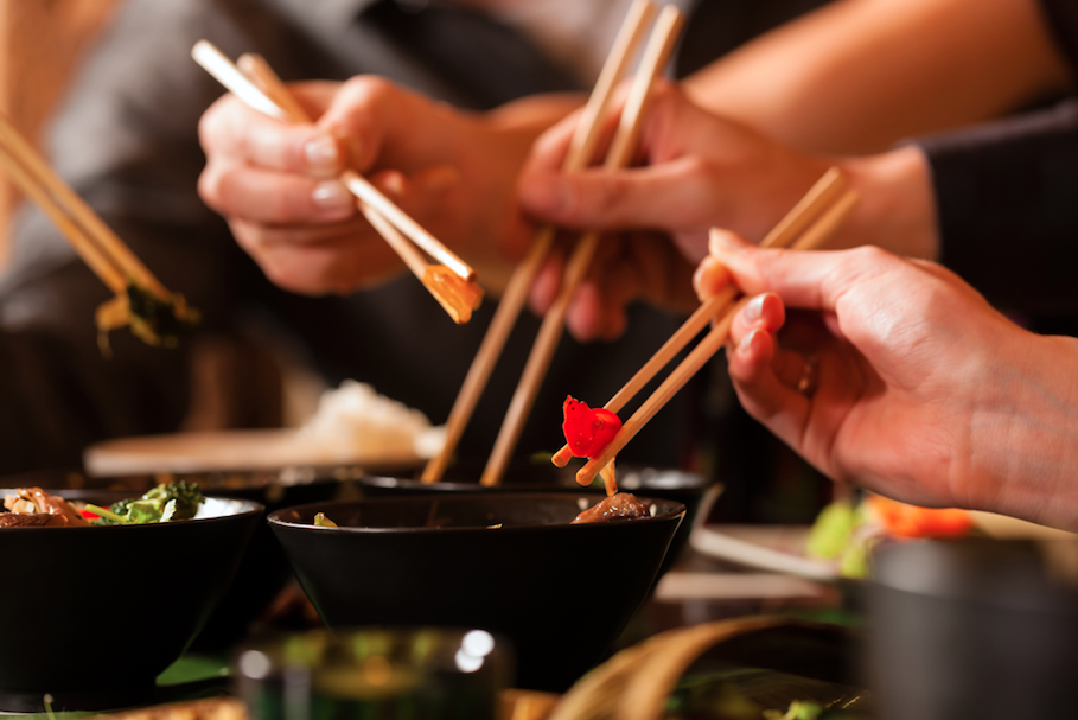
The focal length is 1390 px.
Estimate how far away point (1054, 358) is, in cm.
51.8
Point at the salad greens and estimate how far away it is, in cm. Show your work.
Location: (153, 505)
Endpoints: (94, 514), (203, 496)
Apparent size = √((203 - 94)² + (514 - 496)²) = 110 px
Real size ≈ 3.7 cm
Depth = focal length · real size / apparent size = 1390 · 3.7 / 110 = 46.8 cm
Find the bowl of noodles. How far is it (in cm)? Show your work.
Location: (483, 571)
Endpoints: (284, 546), (650, 585)
Apparent size = √((650 - 284)² + (585 - 546)²) = 368 px
Real size ≈ 11.0 cm
Depth = focal length · real size / apparent size = 1390 · 11.0 / 368 = 41.5 cm
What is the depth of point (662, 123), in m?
0.697
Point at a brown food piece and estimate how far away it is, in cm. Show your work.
Location: (614, 509)
Endpoints: (573, 521), (646, 505)
Apparent size = √((646 - 573)² + (521 - 505)²) = 75 px
Real size ≈ 2.4 cm
Depth = focal length · real size / apparent size = 1390 · 2.4 / 75 = 44.5 cm
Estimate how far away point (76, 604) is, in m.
0.412
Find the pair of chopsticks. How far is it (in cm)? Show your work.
Location: (724, 312)
Endpoints: (576, 480), (844, 179)
Apparent size = √((844 - 576)² + (480 - 179)²) = 403 px
Real size ≈ 15.7 cm
Depth = focal length · real size / apparent size = 1390 · 15.7 / 403 = 54.2 cm
